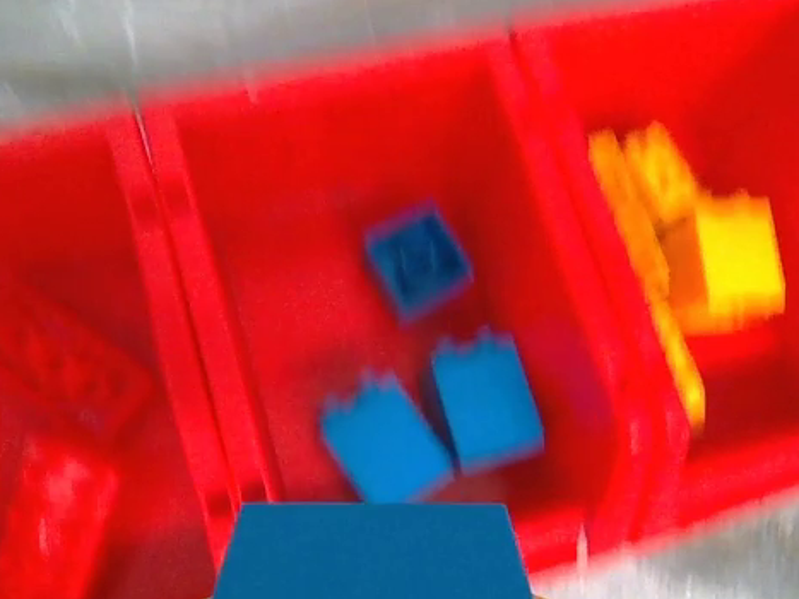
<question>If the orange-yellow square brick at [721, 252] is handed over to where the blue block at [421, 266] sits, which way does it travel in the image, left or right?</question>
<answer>Left</answer>
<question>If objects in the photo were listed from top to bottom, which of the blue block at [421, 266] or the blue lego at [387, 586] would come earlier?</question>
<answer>The blue block</answer>
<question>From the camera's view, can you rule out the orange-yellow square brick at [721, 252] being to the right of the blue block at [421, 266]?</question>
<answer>No</answer>
